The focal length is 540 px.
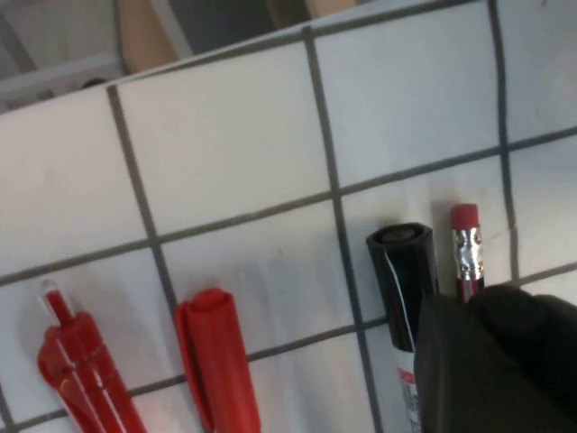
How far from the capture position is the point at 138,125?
4.78 inches

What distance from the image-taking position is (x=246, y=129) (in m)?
0.126

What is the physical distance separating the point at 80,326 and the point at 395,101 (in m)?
0.090

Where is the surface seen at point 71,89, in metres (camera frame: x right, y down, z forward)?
(-0.044, -0.028, 0.116)

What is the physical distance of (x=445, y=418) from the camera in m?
0.068

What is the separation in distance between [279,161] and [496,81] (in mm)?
56

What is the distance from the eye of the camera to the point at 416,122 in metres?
0.133

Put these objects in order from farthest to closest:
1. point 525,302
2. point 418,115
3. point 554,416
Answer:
point 418,115 > point 525,302 > point 554,416

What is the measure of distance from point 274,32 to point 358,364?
0.087 metres

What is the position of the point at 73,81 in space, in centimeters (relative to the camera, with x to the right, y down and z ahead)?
(-4.4, -3.0, 11.6)

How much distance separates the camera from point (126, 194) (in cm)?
12.5

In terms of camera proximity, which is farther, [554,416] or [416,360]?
[416,360]

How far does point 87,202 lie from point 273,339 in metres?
0.057

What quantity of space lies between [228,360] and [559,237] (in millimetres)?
93

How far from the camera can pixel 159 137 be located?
0.123 metres

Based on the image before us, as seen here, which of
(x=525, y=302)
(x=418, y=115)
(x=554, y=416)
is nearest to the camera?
(x=554, y=416)

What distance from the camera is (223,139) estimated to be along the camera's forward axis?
12.5 centimetres

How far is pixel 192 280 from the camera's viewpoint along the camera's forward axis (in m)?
0.133

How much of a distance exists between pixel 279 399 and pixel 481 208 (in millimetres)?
73

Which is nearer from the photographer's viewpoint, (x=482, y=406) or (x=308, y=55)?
(x=482, y=406)

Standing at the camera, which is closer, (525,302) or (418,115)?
(525,302)

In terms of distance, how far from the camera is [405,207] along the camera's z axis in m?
0.138

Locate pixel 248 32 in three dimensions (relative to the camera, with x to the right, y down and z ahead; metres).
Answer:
(-0.007, -0.042, 0.120)
